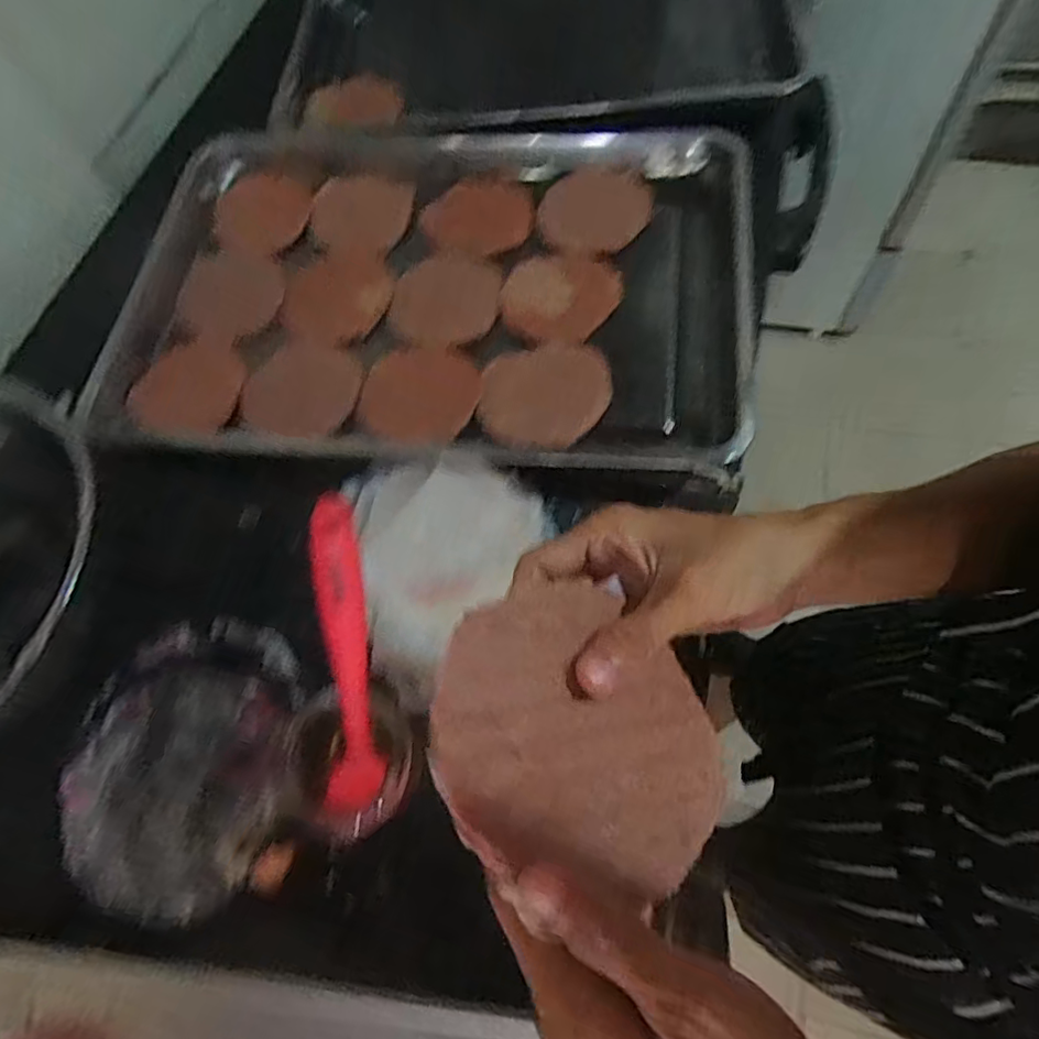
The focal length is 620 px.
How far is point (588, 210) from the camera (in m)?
0.61
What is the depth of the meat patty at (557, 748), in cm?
22.5
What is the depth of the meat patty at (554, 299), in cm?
58.1
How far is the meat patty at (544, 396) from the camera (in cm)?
53.2
